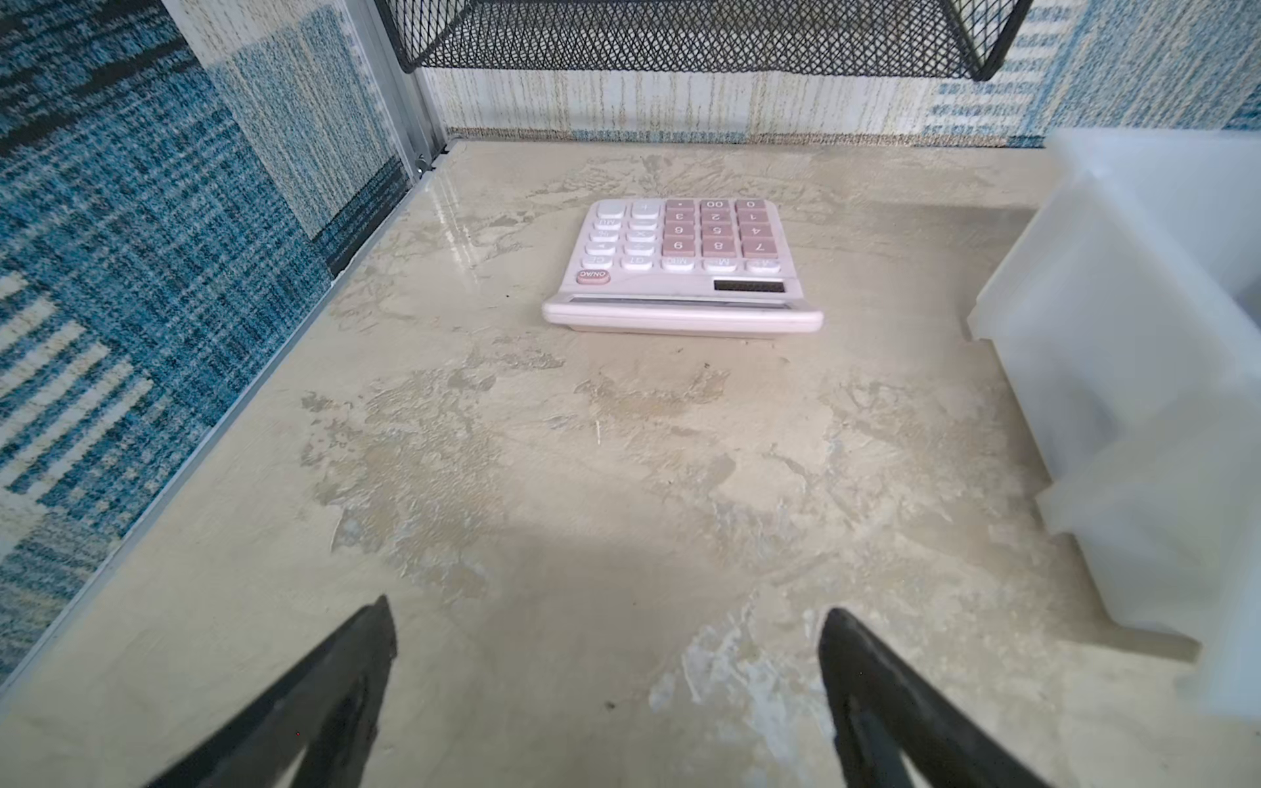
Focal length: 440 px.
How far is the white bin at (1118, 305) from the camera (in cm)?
14.9
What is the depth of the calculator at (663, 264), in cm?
23.2
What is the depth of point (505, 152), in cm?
37.4
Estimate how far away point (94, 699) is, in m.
0.15
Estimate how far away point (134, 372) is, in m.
0.24
